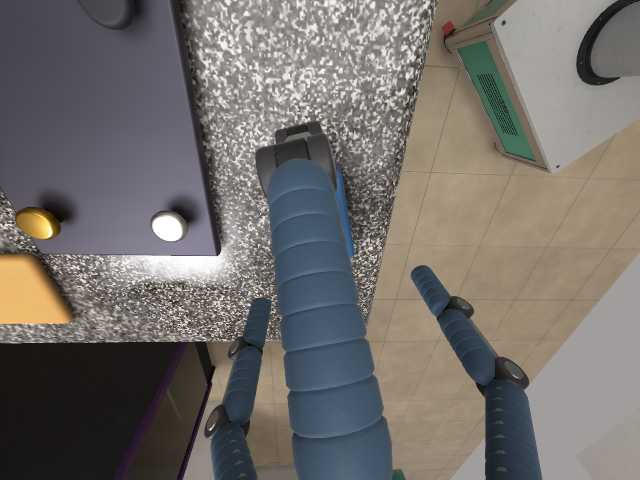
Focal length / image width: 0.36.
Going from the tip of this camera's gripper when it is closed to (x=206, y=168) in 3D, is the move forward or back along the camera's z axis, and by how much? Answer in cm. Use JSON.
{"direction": "forward", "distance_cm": 2.9}

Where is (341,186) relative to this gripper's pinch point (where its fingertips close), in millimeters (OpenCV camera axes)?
(10, -50, 25)

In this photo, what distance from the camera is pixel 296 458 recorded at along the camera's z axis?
3.8 cm

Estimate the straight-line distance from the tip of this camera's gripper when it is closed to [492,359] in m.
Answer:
0.106

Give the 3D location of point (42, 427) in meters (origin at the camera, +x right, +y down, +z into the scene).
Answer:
(-1.055, 0.713, 0.953)

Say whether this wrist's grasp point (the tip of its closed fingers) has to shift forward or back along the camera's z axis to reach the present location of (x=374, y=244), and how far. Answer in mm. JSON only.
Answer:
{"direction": "forward", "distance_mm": 83}

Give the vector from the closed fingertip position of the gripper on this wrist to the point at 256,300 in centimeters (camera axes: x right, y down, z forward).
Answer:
(-5.5, 3.9, 1.5)

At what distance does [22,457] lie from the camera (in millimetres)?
875

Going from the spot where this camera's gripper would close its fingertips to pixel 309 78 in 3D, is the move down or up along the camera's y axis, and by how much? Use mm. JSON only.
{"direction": "up", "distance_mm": 125}

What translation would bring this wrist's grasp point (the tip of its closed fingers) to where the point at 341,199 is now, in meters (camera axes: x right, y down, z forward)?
(0.010, -0.040, 0.030)

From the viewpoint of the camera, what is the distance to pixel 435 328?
5.687ft

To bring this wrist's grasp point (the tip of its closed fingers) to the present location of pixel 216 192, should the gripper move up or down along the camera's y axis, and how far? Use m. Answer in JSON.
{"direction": "up", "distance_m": 0.049}

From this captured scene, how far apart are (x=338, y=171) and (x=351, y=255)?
0.080m

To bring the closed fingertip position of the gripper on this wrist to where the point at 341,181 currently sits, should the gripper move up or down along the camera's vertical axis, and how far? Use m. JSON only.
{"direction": "up", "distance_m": 0.054}

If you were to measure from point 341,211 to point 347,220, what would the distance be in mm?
11

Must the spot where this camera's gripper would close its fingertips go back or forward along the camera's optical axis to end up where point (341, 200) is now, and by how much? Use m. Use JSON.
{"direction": "forward", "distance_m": 0.031}

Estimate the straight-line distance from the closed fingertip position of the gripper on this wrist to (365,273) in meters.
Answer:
0.114

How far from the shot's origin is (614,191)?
1.268 meters

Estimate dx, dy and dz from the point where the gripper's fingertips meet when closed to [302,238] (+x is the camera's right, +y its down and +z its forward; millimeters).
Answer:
(-10, -7, -129)
